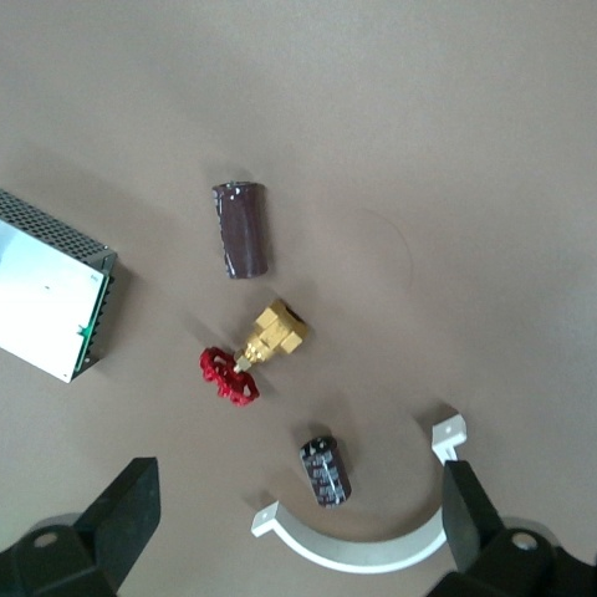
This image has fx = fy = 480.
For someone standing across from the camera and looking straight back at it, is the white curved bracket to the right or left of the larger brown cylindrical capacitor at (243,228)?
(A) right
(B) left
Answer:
(B)
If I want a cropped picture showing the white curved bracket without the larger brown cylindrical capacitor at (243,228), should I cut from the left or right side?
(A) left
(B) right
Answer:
(A)
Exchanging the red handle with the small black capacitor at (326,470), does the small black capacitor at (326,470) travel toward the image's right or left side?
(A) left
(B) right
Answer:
(A)
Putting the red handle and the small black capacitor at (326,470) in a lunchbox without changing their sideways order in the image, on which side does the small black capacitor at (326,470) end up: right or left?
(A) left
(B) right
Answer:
(B)
